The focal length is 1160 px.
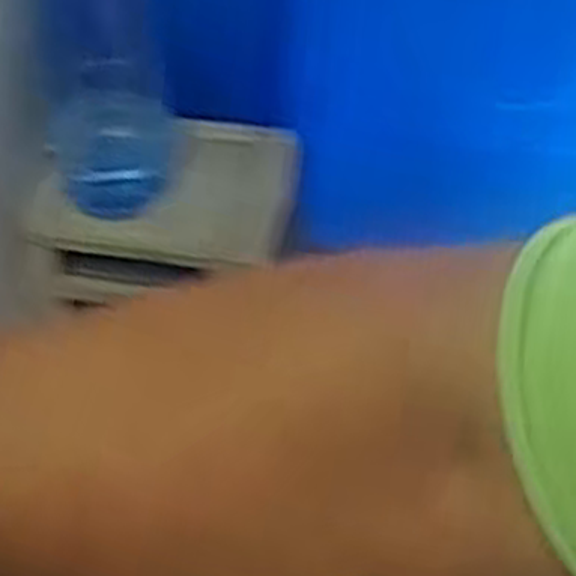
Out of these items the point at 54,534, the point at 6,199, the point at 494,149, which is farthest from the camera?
the point at 494,149

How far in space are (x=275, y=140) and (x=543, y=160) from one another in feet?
0.674

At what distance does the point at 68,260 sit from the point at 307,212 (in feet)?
0.736

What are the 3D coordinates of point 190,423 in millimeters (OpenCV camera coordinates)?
(-22, 31, 262)

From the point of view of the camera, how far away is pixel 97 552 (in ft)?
0.863

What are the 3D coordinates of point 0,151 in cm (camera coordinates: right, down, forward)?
(-18.2, -8.6, 73.6)

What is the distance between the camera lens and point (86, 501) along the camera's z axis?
25.9 cm

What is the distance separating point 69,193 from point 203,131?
0.118m

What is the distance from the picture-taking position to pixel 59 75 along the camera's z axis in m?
0.744

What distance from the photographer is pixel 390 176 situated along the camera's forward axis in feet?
3.018

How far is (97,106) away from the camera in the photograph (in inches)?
30.44

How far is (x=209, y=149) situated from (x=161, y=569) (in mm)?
603

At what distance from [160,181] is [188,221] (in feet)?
0.158

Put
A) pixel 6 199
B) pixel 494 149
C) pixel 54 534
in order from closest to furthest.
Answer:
pixel 54 534, pixel 6 199, pixel 494 149

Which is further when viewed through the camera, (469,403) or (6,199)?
(6,199)

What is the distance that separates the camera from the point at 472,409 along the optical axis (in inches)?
10.78

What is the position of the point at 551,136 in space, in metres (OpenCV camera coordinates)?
(0.193, -0.110, 0.893)

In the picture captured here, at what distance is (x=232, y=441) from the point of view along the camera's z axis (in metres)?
0.264

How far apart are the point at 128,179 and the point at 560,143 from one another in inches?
12.64

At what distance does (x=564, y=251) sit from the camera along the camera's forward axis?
26.4 cm

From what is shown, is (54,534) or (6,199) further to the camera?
(6,199)

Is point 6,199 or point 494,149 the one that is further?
point 494,149

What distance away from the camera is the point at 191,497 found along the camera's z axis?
0.861 ft
